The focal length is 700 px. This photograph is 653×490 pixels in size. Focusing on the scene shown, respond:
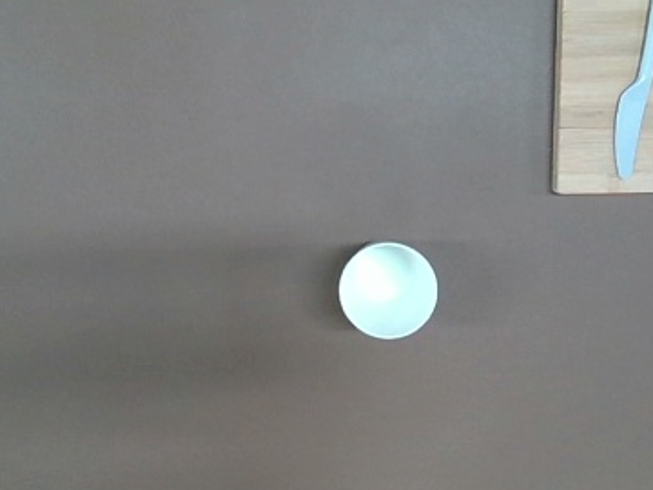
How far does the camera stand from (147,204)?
624 millimetres

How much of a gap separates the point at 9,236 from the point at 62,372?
5.21 inches

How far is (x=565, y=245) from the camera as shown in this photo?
2.018 feet

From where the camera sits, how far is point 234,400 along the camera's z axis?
0.648 meters

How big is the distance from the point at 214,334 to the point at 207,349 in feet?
0.050

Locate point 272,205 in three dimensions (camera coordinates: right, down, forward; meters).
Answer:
(-0.047, -0.034, 0.621)

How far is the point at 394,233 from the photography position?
61.9 centimetres

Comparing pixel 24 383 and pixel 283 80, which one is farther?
pixel 24 383

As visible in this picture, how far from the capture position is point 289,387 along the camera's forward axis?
0.645m

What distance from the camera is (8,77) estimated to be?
0.612 meters

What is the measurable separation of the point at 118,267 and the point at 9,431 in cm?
19.3

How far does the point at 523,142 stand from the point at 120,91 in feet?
1.142

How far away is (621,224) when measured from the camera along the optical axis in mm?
610

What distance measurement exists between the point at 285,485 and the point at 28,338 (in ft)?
0.902

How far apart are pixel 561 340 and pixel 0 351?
0.514 metres

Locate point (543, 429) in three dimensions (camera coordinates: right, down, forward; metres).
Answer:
(0.202, 0.172, 0.641)

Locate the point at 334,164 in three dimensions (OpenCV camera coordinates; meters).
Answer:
(0.007, -0.069, 0.613)

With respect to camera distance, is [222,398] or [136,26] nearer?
[136,26]

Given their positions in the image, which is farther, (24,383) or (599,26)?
(24,383)

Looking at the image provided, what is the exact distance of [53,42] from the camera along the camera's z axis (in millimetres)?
606

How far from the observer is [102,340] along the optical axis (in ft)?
2.112
